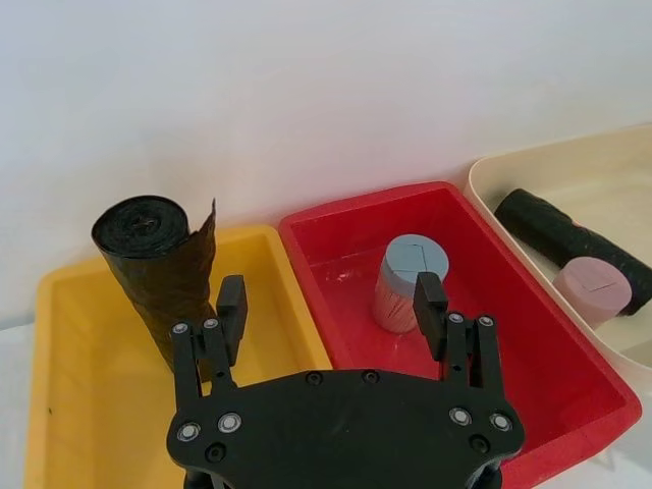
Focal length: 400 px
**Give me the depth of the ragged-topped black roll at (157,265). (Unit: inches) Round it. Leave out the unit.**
8

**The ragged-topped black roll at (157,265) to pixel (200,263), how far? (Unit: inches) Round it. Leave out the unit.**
1

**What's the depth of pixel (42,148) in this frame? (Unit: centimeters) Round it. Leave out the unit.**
24

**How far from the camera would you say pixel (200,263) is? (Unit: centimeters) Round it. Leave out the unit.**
22

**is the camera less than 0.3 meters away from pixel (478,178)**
no

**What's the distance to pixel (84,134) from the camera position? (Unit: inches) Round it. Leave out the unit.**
10

